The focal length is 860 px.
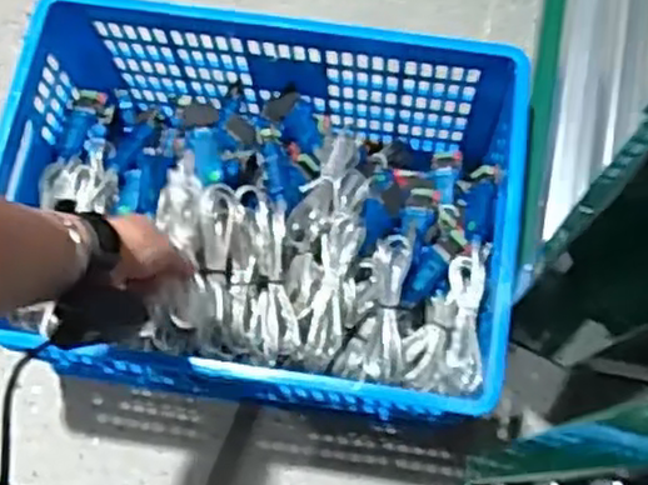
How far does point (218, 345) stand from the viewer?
0.789m

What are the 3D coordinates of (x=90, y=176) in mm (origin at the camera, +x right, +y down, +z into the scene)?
(-233, -66, 865)

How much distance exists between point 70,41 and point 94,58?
0.155ft

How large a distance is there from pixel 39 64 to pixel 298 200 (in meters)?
0.297

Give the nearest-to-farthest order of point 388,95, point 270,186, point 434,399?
1. point 434,399
2. point 270,186
3. point 388,95

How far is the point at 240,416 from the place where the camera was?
0.970 m

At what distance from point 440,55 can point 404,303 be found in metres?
0.243

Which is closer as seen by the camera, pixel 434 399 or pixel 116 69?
pixel 434 399

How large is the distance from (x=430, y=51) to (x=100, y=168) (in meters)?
0.347

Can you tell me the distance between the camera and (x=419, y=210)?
2.730 feet

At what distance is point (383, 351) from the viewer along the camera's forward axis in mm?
816

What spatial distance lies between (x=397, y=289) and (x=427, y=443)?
234 mm

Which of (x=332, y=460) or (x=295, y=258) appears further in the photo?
(x=332, y=460)

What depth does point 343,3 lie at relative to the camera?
1.124 m

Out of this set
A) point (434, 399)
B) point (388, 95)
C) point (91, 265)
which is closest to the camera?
point (91, 265)

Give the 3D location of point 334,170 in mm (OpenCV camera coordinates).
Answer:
(11, -72, 850)

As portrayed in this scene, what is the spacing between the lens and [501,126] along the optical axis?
33.45 inches

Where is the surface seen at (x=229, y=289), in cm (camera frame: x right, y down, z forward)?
(-8.6, 4.2, 79.0)

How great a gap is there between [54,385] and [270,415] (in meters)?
0.247

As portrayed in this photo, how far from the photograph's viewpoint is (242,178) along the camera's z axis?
82.5 centimetres

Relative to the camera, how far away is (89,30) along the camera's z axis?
2.931 ft

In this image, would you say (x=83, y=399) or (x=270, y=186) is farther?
(x=83, y=399)

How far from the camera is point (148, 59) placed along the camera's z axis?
0.930 meters
